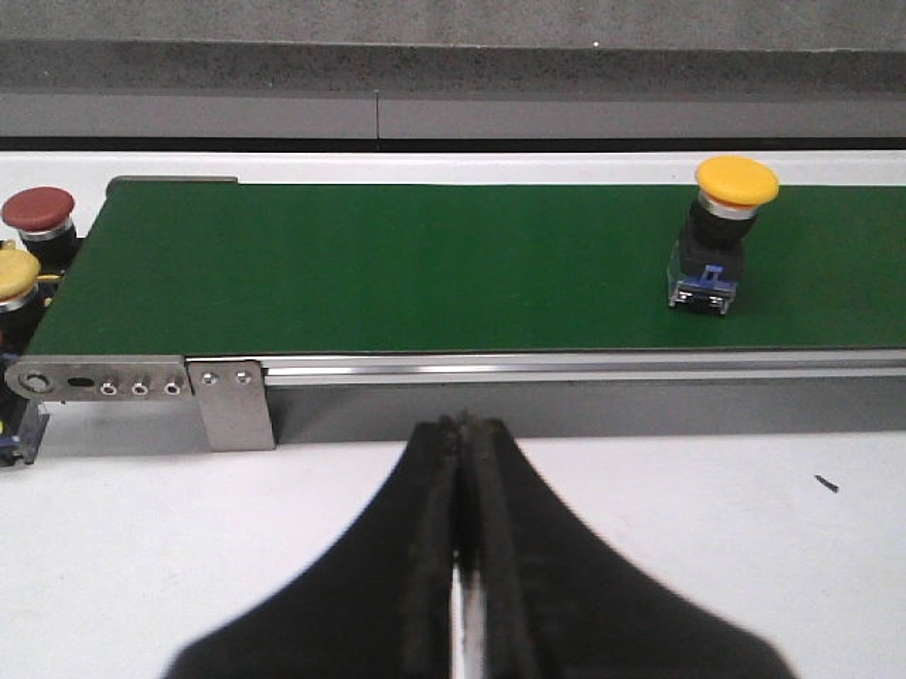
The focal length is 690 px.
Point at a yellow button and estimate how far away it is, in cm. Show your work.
Position in the image: (734, 180)
Opposite edges: (698, 181), (777, 181)
Apparent size = 777 - 698 = 79 px
Physical size: about 3.7 cm
Depth = focal length * physical size / apparent size = 690 * 3.7 / 79 = 32.3 cm
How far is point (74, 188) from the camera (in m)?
0.541
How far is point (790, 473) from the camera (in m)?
0.381
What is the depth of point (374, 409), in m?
0.399
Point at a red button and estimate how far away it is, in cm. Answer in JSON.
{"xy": [43, 208], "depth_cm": 40.1}
